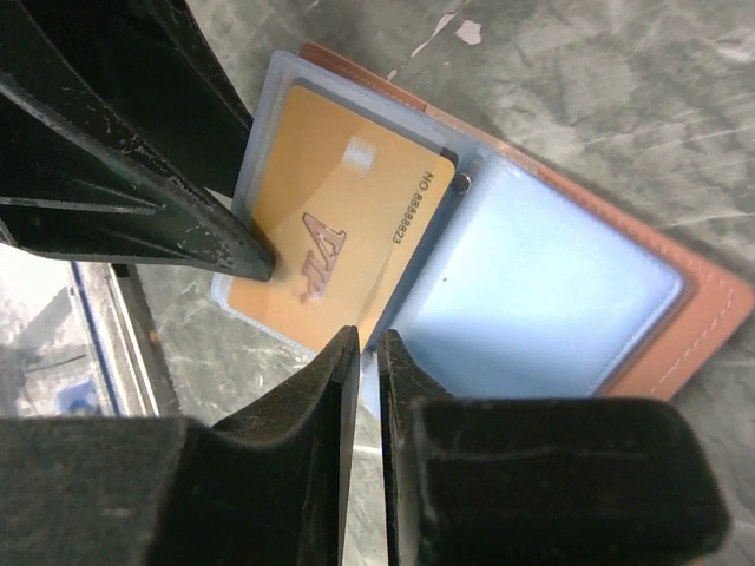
Operator: Would it be wrong to say the part of the card holder located at (716, 301) is in the left half of the picture?
Robot: Yes.
Operator: For the part of the card holder located at (716, 301) to be deleted by the crop, which half of the frame should be trimmed off, left or right?
Robot: Right.
